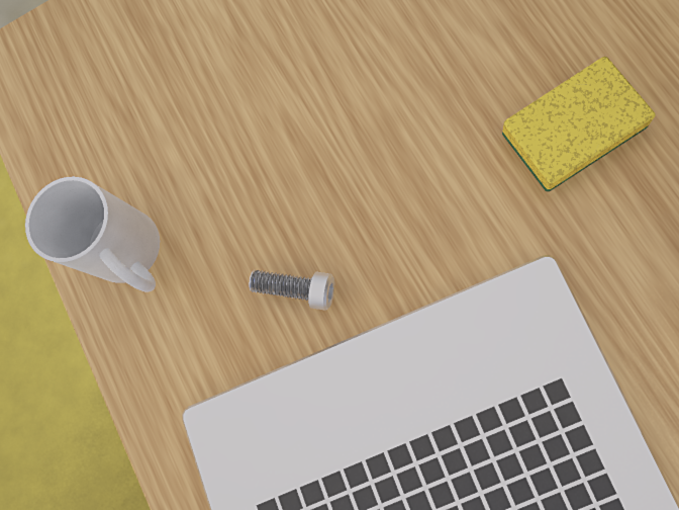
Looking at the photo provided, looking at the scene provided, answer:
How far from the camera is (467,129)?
57.8 cm

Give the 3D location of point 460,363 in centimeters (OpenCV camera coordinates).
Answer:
(9.7, 8.7, 52.3)

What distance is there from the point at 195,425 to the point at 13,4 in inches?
20.91

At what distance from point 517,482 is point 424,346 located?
0.125 m

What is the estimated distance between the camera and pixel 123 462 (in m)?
1.456

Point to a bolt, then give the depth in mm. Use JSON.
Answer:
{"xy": [295, 286], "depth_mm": 551}

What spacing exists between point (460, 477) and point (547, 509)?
6.8cm

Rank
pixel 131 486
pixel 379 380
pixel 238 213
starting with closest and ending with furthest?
pixel 379 380, pixel 238 213, pixel 131 486

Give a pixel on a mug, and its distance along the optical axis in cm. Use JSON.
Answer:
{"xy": [79, 223], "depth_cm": 59.3}

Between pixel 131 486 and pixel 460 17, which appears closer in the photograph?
pixel 460 17

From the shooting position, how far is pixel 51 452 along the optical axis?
149.1cm

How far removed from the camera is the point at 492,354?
52.0 cm

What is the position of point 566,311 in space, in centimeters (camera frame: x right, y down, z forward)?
(18.2, 4.5, 51.7)

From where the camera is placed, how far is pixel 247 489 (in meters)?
0.532

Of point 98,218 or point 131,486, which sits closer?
point 98,218

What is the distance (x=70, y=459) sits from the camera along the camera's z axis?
1479 mm

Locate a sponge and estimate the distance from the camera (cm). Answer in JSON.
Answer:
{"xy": [577, 123], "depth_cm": 53.5}

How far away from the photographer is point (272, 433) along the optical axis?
1.766 feet

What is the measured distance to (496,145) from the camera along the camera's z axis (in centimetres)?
57.0

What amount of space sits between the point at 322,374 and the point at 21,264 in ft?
4.287
